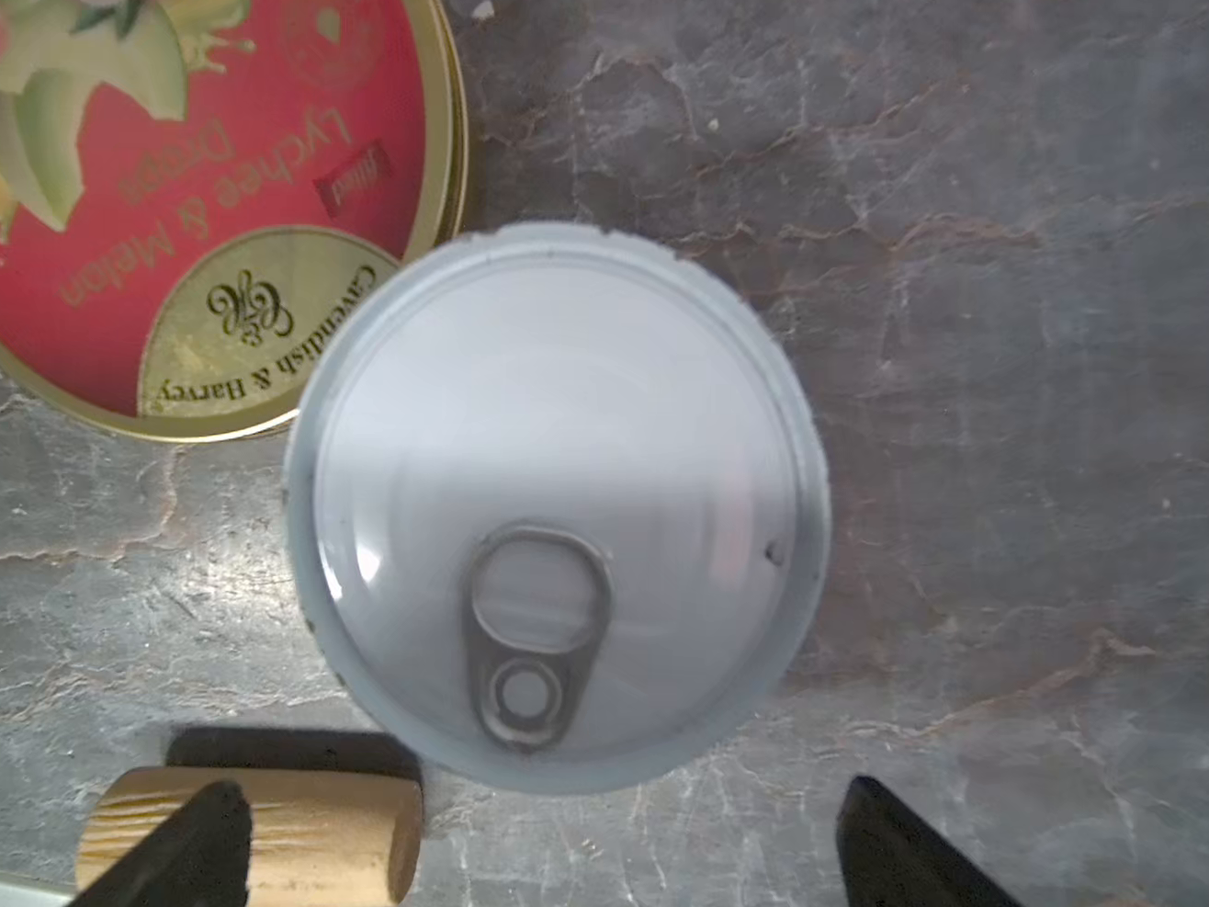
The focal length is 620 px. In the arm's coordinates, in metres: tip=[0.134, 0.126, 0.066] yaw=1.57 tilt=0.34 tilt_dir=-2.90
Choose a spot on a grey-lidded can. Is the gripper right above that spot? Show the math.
Grey-lidded can: at (556, 507)
Where the gripper would land: (558, 653)
Offset right in the picture ≈ 0.003 m
Offset up in the picture ≈ 0.046 m
Picture right, in the arm's axes = (cos(yaw), sin(yaw)) = (cos(1.57), sin(1.57)) = (0.001, 1.000)
Picture up, in the arm's axes = (-sin(yaw), cos(yaw)) = (-1.000, 0.001)
Move = offset right · picture right + offset up · picture up = 0.003 · (0.001, 1.000) + 0.046 · (-1.000, 0.001) = (-0.046, 0.003) m
Target = tip + move = (0.134, 0.126) + (-0.046, 0.003) = (0.088, 0.129) m
Length of the move = √((-0.046)² + 0.003²) = 0.046 m
Lined up (within 0.02 m)? 0.046 ≥ 0.02, so no
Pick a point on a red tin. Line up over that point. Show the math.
Red tin: at (175, 163)
Where the gripper would land: (558, 653)
Offset right in the picture ≈ -0.061 m
Offset up in the picture ≈ 0.096 m
Picture right, in the arm's axes = (cos(yaw), sin(yaw)) = (cos(1.57), sin(1.57)) = (0.001, 1.000)
Picture up, in the arm's axes = (-sin(yaw), cos(yaw)) = (-1.000, 0.001)
Move = offset right · picture right + offset up · picture up = -0.061 · (0.001, 1.000) + 0.096 · (-1.000, 0.001) = (-0.096, -0.061) m
Target = tip + move = (0.134, 0.126) + (-0.096, -0.061) = (0.038, 0.065) m
Length of the move = √((-0.096)² + (-0.061)²) = 0.114 m
Lined up before moving (within 0.02 m)? 0.114 ≥ 0.02, so no
